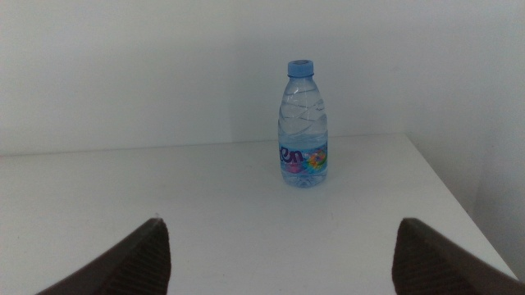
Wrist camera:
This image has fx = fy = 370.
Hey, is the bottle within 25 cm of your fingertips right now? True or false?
False
